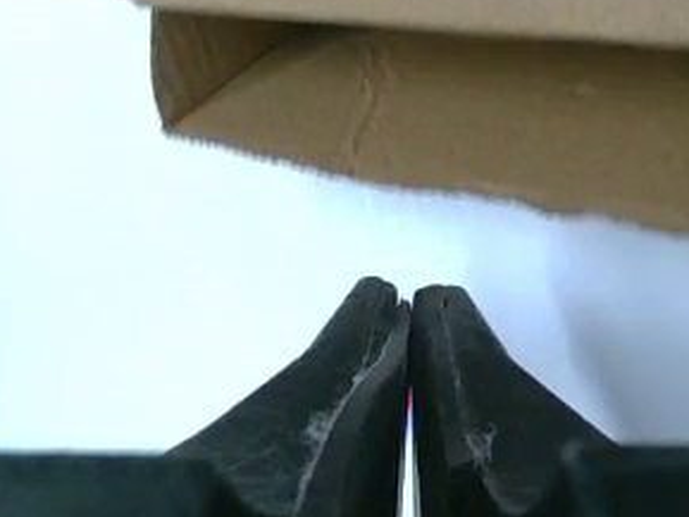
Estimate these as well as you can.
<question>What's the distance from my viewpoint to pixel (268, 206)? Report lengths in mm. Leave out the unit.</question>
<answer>217</answer>
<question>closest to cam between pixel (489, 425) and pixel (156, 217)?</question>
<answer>pixel (489, 425)</answer>
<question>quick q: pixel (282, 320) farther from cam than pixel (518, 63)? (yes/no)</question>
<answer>yes</answer>
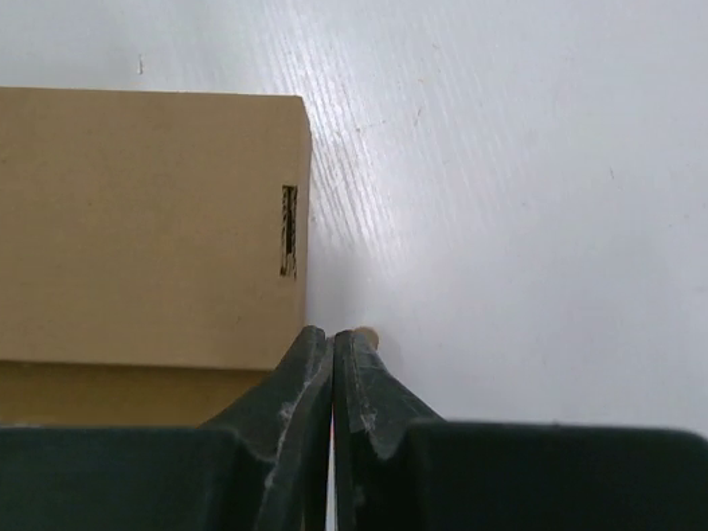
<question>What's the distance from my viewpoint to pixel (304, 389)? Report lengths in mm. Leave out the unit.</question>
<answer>93</answer>
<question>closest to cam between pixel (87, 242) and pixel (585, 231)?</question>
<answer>pixel (87, 242)</answer>
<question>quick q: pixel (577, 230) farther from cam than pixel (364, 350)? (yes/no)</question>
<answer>yes</answer>
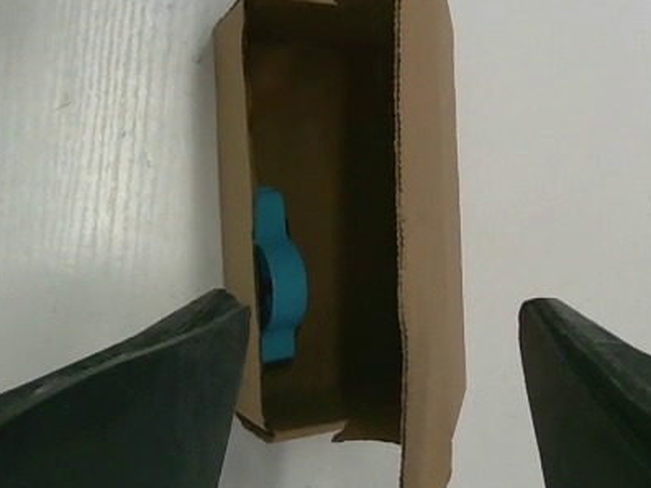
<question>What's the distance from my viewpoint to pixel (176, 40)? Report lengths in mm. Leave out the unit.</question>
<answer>292</answer>
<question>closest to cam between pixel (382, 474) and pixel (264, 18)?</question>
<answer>pixel (264, 18)</answer>
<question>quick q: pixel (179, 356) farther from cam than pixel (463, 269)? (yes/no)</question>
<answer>no</answer>
